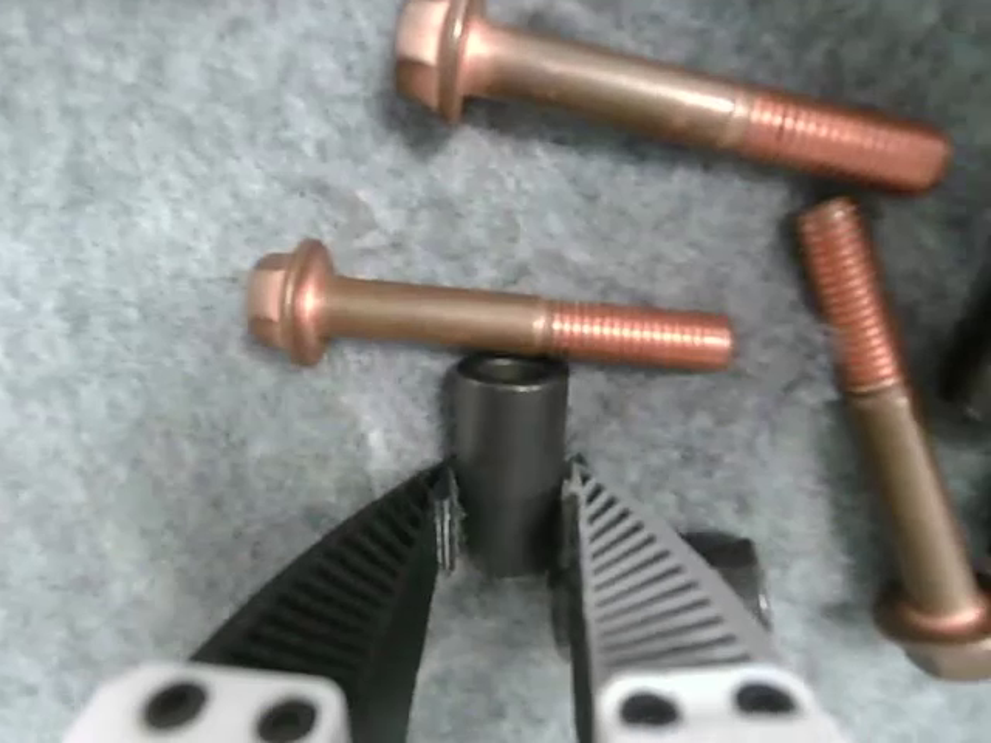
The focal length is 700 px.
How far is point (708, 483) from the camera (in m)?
0.12
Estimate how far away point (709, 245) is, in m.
0.10
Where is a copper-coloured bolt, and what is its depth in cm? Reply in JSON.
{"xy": [456, 54], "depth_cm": 9.0}
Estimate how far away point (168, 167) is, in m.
0.12
